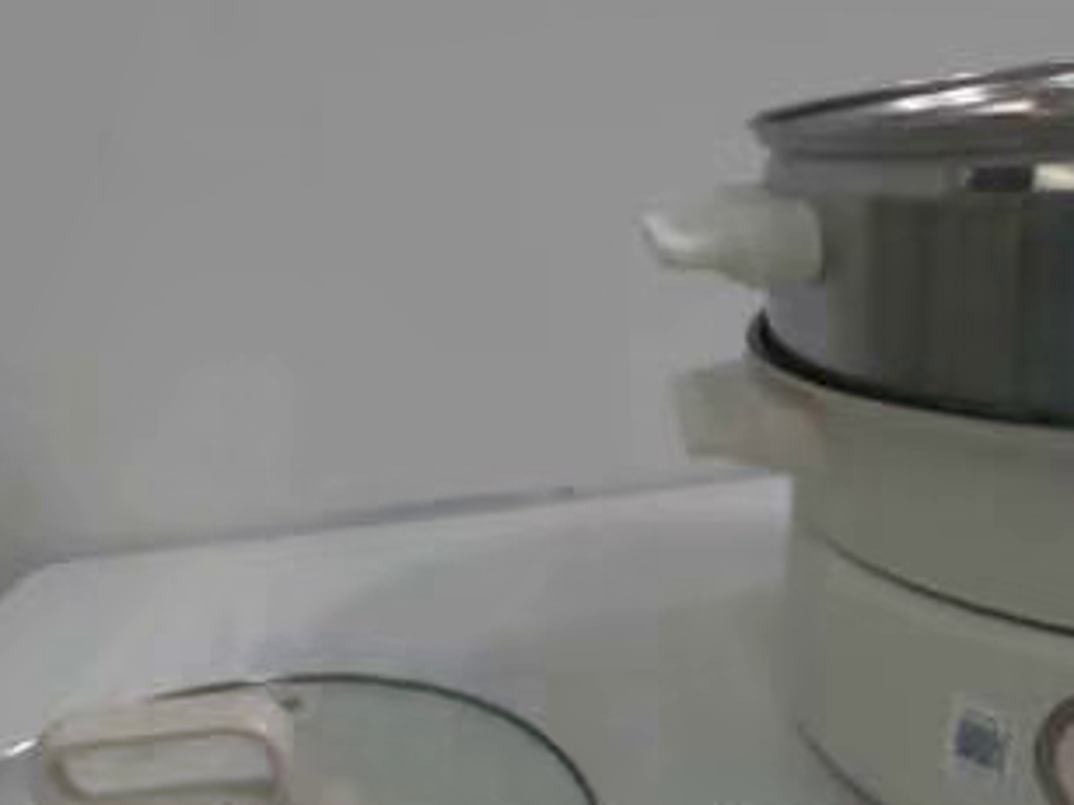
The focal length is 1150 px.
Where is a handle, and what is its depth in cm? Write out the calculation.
Pixel: (750, 232)
Opposite edges: (645, 238), (820, 238)
Size in the image = 820 - 645 = 175 px
Actual size: about 5.2 cm
Depth = focal length * actual size / size in the image = 1150 * 5.2 / 175 = 34.2 cm
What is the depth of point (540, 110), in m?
0.632
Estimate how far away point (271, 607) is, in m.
0.619
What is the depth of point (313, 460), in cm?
70.8
